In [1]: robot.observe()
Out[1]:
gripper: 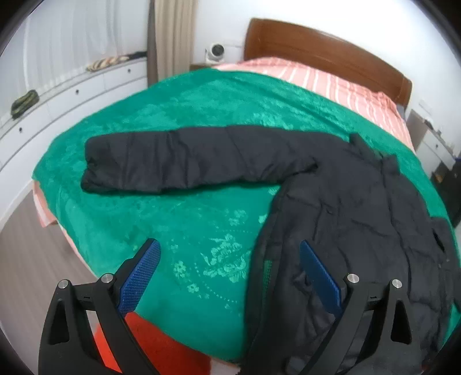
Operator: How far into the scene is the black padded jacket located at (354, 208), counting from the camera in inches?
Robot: 11.0
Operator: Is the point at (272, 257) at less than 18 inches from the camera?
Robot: Yes.
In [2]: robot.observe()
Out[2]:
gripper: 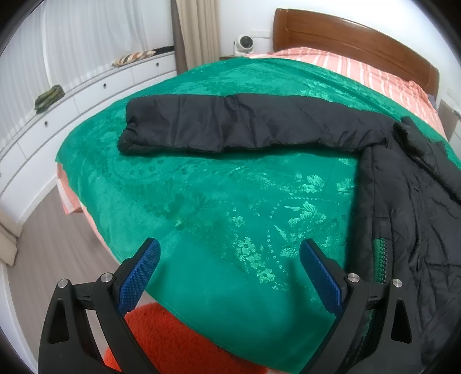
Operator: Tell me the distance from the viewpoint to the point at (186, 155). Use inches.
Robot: 10.5
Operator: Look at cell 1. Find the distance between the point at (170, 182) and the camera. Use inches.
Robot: 12.1
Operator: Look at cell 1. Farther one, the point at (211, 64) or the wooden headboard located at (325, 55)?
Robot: point at (211, 64)
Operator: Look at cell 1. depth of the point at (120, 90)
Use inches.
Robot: 61.1
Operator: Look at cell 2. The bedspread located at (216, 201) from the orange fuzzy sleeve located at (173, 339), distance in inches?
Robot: 6.2
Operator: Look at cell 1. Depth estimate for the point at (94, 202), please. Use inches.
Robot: 11.0
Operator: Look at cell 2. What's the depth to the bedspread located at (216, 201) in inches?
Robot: 8.2
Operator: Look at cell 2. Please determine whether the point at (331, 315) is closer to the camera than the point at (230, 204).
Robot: Yes.
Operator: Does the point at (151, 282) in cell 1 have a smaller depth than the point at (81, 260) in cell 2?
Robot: Yes.
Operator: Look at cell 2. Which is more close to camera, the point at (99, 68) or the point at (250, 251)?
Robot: point at (250, 251)
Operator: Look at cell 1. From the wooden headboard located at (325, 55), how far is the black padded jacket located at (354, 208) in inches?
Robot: 81.2
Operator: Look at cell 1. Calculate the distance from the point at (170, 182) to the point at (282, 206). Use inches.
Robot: 7.6
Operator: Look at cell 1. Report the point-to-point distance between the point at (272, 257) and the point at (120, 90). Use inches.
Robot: 89.2
